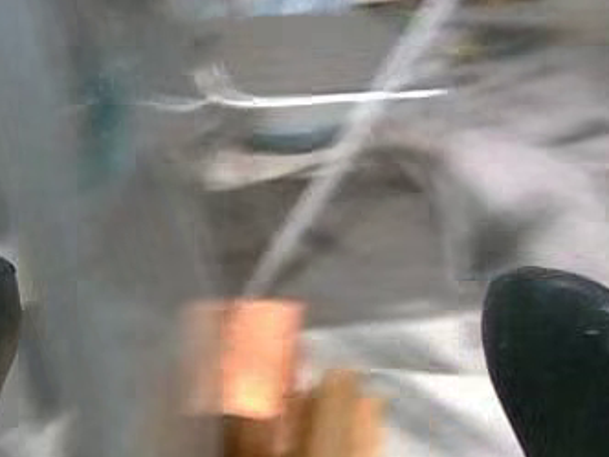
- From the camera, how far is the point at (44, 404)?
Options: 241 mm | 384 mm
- 384 mm
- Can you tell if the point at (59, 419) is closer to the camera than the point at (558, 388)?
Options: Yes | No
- No
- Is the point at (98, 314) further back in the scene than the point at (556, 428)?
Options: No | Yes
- Yes
